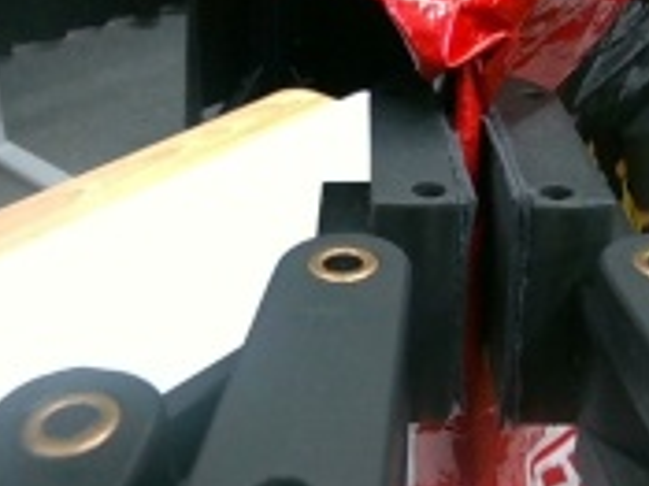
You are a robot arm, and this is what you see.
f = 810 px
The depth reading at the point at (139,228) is 0.509 m.
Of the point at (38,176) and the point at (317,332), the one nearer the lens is the point at (317,332).
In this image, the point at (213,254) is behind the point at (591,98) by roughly 0.340 m.
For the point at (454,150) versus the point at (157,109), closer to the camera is the point at (454,150).
